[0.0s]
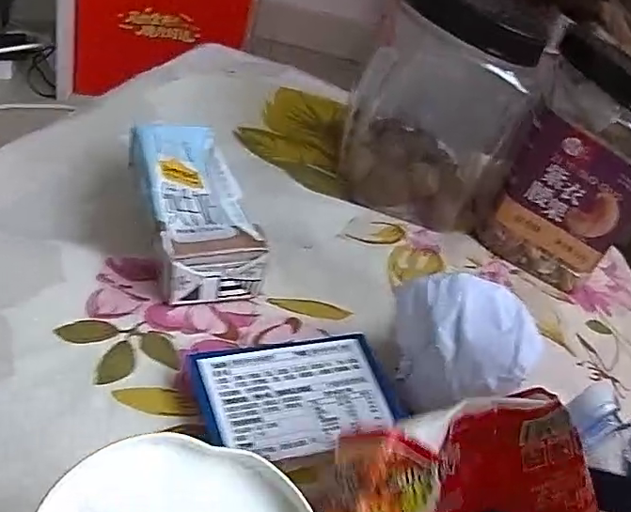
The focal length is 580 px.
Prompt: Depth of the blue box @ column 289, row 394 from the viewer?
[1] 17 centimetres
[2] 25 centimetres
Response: 2

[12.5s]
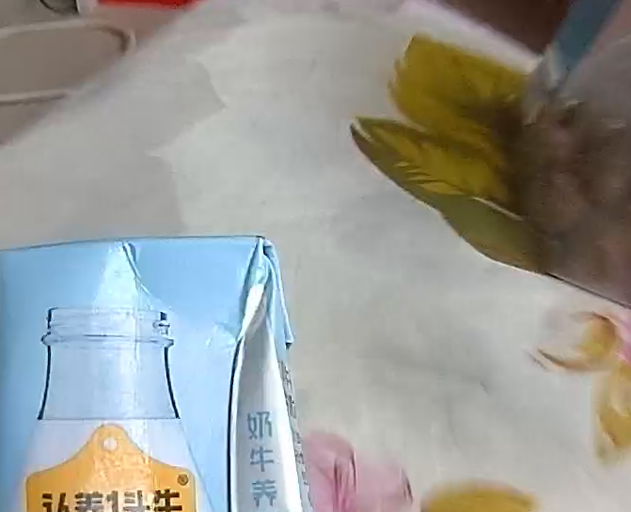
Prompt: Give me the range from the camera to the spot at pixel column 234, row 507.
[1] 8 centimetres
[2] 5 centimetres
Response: 1

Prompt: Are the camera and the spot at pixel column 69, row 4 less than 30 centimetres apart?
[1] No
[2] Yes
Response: 1

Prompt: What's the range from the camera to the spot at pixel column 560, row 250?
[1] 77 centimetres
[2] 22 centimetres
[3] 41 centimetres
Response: 2

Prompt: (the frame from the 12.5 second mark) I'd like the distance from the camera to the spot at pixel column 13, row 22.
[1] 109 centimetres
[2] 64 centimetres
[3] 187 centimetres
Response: 2

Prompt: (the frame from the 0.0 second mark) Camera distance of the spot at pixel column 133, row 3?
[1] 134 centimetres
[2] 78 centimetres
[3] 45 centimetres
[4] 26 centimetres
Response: 2

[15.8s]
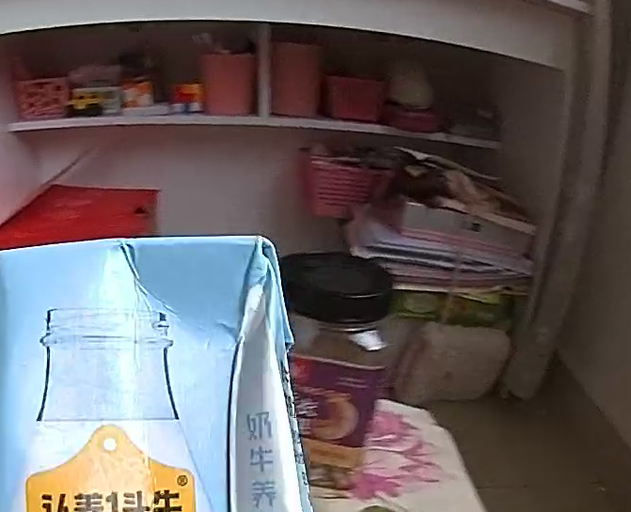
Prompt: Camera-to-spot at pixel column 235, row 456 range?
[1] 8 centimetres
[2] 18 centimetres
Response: 1

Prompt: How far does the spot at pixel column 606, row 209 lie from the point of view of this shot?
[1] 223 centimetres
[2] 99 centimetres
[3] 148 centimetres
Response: 2

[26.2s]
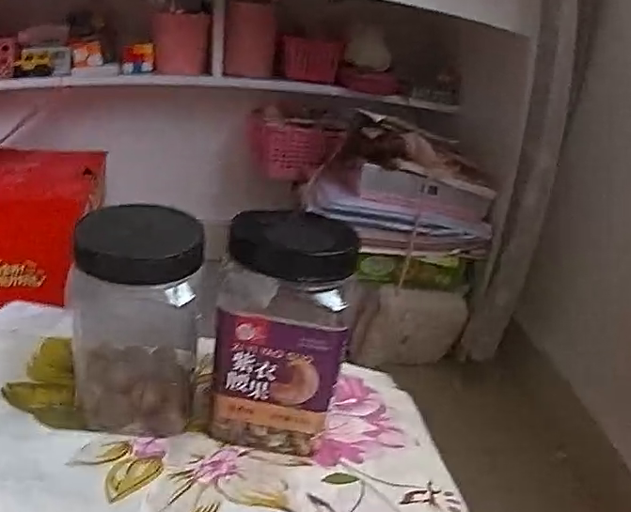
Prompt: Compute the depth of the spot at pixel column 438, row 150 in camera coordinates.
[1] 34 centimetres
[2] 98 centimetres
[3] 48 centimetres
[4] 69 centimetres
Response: 2

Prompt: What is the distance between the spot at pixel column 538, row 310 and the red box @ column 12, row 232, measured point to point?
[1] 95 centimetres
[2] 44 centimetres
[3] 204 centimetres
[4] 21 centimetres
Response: 1

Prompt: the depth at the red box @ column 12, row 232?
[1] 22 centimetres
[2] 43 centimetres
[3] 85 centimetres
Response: 3

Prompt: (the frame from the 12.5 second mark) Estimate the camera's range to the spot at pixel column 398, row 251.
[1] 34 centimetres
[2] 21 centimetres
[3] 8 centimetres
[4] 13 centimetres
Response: 2

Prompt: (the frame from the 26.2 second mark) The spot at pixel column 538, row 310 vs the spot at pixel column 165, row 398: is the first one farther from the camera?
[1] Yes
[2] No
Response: 1

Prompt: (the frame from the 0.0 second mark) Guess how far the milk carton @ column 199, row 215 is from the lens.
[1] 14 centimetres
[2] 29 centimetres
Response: 2

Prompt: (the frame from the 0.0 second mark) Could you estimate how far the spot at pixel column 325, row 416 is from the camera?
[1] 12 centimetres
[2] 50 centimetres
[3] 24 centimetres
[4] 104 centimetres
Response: 3

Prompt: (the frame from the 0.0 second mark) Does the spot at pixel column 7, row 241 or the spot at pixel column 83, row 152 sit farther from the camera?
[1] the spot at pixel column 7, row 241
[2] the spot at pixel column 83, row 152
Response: 2

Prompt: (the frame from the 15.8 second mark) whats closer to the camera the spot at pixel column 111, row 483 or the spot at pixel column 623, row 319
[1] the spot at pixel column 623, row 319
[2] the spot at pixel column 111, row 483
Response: 2

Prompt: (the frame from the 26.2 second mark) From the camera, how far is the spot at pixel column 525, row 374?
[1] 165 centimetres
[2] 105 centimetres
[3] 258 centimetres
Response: 2

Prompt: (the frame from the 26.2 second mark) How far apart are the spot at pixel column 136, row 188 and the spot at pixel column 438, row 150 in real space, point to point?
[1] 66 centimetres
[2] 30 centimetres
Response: 1

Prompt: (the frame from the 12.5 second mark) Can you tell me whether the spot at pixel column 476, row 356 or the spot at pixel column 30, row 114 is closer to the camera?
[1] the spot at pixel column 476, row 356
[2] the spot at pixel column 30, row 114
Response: 1

